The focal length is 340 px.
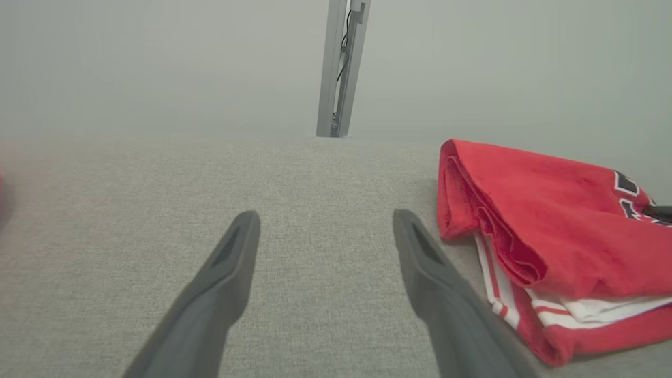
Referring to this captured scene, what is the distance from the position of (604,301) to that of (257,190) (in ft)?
0.845

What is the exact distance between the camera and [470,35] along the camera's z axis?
2.130 feet

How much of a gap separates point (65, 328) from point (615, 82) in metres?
1.014

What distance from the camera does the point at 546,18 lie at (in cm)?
64.7

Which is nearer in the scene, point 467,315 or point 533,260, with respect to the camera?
point 467,315

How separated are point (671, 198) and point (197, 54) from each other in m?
0.728

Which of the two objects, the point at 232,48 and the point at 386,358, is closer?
the point at 386,358

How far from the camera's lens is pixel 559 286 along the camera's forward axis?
0.197 metres

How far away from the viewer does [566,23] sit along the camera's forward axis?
65.7 cm

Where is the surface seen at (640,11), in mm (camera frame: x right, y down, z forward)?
(627, -365, 659)

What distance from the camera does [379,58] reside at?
65.5 cm

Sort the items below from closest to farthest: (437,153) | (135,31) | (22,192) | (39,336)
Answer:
(39,336), (22,192), (437,153), (135,31)

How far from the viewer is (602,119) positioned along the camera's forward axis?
31.45 inches

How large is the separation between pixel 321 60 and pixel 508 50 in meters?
0.381

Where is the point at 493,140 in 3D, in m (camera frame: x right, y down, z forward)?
(0.370, -0.114, 0.794)

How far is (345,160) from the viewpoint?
36.4cm

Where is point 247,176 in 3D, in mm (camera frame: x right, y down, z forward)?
(-82, -12, 313)

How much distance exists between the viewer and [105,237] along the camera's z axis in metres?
0.228

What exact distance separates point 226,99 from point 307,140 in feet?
1.084

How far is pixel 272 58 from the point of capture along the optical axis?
0.621 metres

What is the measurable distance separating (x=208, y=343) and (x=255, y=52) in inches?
24.56

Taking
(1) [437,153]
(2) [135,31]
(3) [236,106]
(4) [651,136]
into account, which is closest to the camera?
(1) [437,153]

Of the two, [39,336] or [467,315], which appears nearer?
[467,315]
